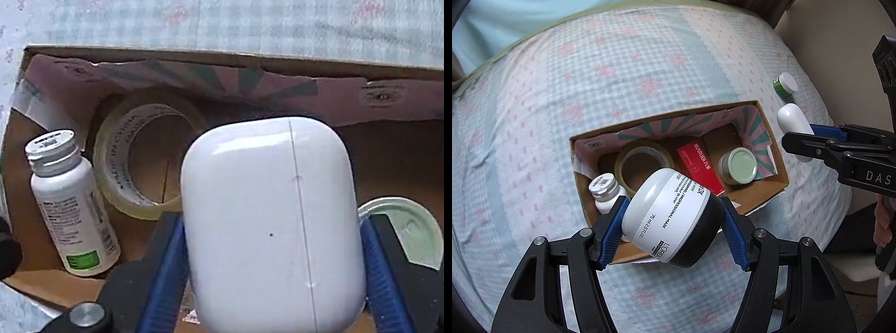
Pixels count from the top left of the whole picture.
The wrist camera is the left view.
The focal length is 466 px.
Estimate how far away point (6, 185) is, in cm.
28.1
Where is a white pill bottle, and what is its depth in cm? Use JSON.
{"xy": [71, 205], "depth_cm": 28.7}
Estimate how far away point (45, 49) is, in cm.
29.0
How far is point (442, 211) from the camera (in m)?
0.29
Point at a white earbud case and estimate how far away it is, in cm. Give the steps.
Position in the image: (275, 231)
Endpoints: (187, 244), (360, 223)
Span in pixels = sqrt((360 - 187)^2 + (244 - 223)^2) = 174 px
Physical span: about 3.6 cm
Depth = focal length * physical span / span in pixels = 466 * 3.6 / 174 = 9.6 cm
